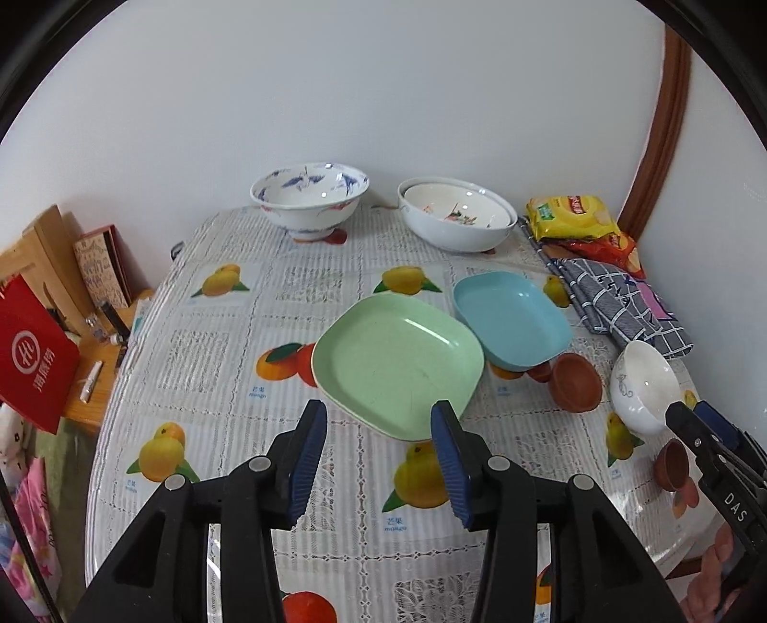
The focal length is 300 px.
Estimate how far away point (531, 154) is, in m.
0.453
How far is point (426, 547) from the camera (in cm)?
18.5
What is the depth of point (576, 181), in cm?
48.6
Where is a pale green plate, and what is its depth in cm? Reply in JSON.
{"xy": [395, 355], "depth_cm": 29.2}
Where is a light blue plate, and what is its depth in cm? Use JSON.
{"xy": [520, 329], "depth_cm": 33.5}
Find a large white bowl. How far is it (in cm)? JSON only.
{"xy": [312, 213], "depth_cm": 35.4}
